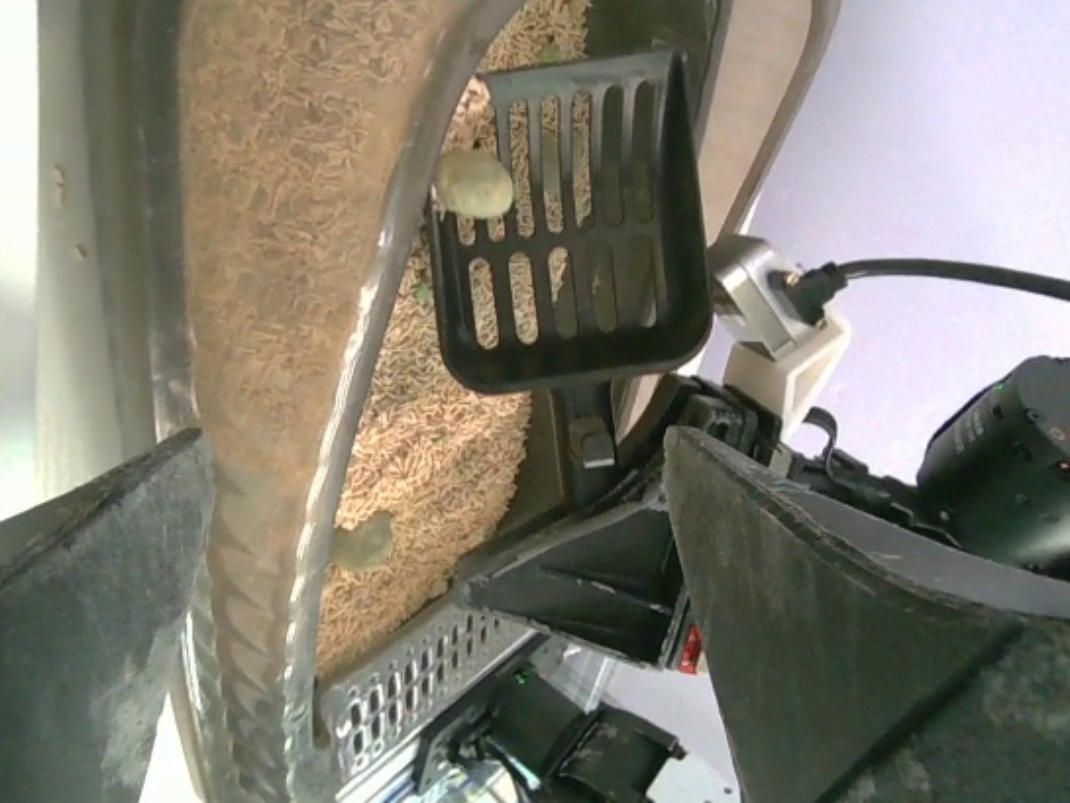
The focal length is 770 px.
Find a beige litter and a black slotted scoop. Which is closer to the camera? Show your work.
Beige litter: at (438, 448), depth ≈ 35.9 cm
Black slotted scoop: at (574, 289), depth ≈ 28.7 cm
Depths: 28.7 < 35.9
Closer to the camera: black slotted scoop
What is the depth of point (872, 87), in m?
0.631
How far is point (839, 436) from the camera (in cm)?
71.1
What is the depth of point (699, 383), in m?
0.303
